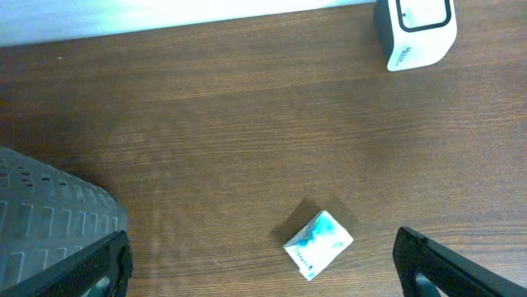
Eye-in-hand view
(1) The length of the small green tissue packet seen at (323, 238) is what in centimetres? Answer in a sentence.
Solution: It's 7.4 centimeters long.
(2) To grasp the small green tissue packet seen at (323, 238), what opening width is needed in centimetres? Answer in a sentence.
Solution: That'd be about 5.2 centimeters.
(3) Tell me the distance from the camera to the small green tissue packet seen at (323, 238). (in centimetres) Tell me briefly.
Solution: 33.5 centimeters from the camera.
